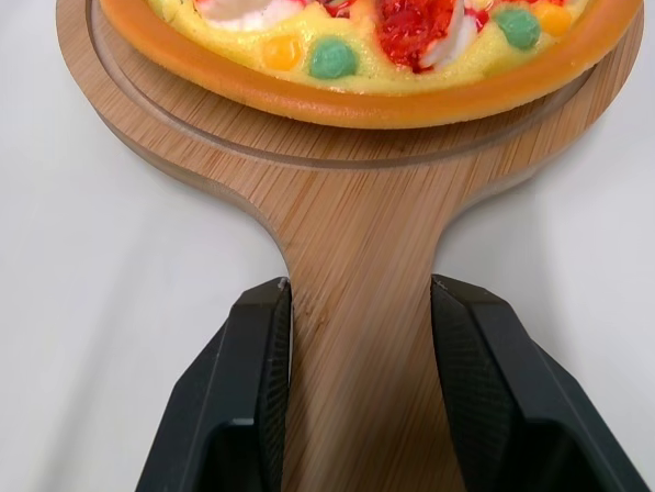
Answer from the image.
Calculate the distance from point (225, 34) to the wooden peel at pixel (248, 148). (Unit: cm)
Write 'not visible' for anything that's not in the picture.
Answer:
2.9 cm
